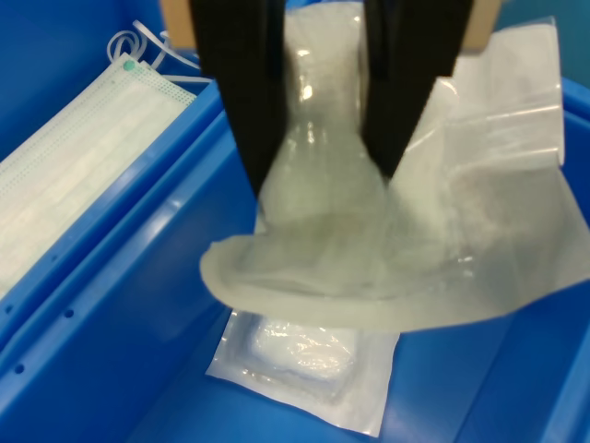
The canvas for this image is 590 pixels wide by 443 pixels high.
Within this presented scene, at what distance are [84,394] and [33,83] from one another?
19.8 centimetres

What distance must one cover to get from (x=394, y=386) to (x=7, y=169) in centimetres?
23.1

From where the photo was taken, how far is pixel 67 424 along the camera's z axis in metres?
0.19

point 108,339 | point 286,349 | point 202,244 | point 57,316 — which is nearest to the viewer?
point 57,316

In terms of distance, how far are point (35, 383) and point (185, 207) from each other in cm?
6.7

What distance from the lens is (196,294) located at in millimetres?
238

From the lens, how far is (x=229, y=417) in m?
0.26

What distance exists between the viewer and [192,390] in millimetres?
264

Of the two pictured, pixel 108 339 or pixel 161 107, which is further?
pixel 161 107

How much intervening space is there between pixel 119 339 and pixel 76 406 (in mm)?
26

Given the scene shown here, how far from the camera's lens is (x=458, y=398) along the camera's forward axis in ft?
0.88

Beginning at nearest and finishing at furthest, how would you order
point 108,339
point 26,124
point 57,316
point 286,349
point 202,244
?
point 57,316, point 108,339, point 202,244, point 286,349, point 26,124

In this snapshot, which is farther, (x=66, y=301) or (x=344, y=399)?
(x=344, y=399)

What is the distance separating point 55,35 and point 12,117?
0.168ft

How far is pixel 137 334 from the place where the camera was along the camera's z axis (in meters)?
0.20

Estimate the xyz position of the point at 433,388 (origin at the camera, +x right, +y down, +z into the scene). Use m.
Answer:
(0.064, 0.079, 0.270)

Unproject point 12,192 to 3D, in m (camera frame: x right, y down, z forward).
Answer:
(-0.150, -0.015, 0.303)

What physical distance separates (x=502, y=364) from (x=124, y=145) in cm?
22.5

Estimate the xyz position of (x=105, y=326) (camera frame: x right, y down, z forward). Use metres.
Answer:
(-0.061, 0.034, 0.181)

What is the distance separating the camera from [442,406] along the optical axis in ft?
0.87

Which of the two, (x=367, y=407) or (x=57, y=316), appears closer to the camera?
(x=57, y=316)

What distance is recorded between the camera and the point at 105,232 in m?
0.18

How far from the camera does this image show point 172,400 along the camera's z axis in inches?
10.28
